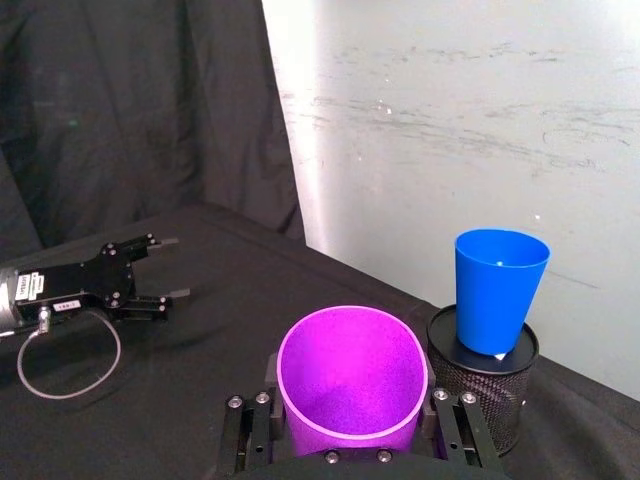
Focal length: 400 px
Query: What's the z-distance of the purple cup at x=352, y=375 from the camera?
Result: 17.0 cm
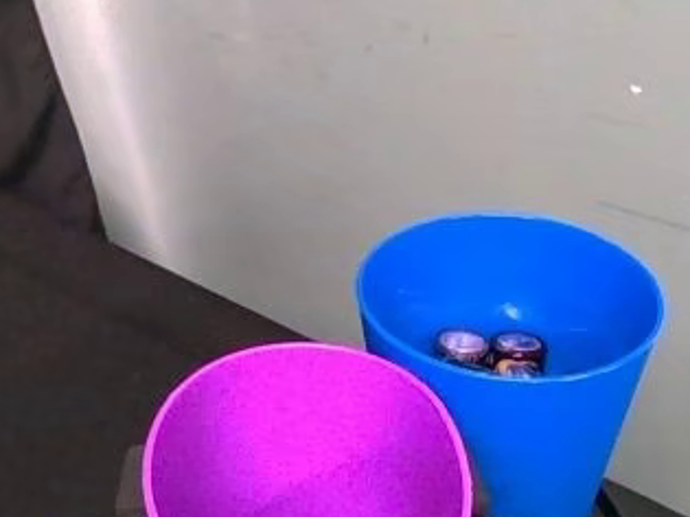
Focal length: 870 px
Query: What's the z-distance of the surface at x=150, y=336 from the camera?
Result: 45.2 cm
